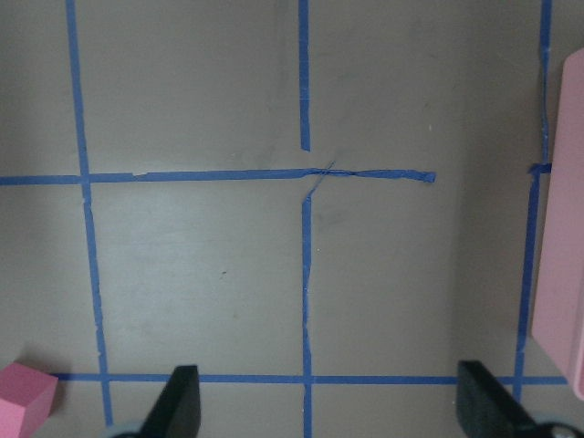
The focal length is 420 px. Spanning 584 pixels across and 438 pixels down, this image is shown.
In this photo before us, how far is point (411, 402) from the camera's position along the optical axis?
485 millimetres

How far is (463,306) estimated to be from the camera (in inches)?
18.20

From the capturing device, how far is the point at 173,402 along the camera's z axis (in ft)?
0.393

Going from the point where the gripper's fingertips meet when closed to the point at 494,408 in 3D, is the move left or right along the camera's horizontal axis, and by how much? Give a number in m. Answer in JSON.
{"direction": "right", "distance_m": 0.044}

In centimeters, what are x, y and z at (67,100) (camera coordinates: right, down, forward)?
(-24.1, -12.8, 45.2)

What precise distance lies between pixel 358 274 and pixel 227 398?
0.704 ft

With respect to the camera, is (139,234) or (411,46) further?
(139,234)

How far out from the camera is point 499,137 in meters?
0.430

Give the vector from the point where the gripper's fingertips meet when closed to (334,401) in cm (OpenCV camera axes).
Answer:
(3.6, 15.3, 33.1)

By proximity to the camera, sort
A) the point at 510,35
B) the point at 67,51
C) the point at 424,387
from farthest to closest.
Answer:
the point at 424,387 → the point at 67,51 → the point at 510,35

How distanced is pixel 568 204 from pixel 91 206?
486mm

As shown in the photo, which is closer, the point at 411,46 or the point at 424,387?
the point at 411,46

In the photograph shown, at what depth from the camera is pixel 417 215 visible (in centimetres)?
44.9

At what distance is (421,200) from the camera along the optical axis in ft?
1.464

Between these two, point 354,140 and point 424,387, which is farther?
point 424,387

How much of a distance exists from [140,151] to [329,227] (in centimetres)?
21.9

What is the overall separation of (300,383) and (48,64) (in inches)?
17.58

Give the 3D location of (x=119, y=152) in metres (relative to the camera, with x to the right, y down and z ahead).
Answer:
(-0.188, -0.073, 0.458)

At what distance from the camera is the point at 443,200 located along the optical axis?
44.5 cm

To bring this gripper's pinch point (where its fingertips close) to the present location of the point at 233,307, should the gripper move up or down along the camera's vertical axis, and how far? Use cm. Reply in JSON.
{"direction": "down", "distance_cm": 4.0}

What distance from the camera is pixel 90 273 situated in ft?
1.587

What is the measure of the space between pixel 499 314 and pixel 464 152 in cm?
18.1

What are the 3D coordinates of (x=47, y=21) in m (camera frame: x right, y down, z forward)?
(-0.256, -0.208, 0.439)

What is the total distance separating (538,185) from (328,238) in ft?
0.734

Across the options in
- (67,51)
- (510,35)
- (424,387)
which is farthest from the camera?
(424,387)

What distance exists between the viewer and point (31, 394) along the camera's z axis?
1.534 feet

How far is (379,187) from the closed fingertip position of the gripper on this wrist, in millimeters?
311
